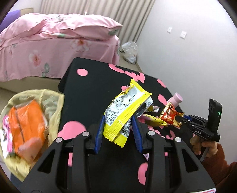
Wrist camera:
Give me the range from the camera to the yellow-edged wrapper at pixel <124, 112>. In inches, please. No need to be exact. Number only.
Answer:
4
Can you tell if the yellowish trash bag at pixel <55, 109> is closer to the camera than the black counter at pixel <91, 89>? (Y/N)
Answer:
Y.
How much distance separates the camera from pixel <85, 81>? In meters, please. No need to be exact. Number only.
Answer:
0.26
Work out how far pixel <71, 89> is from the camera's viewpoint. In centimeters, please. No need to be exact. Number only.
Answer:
22
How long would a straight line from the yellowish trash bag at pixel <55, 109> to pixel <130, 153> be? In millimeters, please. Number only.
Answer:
195
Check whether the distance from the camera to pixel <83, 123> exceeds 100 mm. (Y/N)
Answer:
Y.
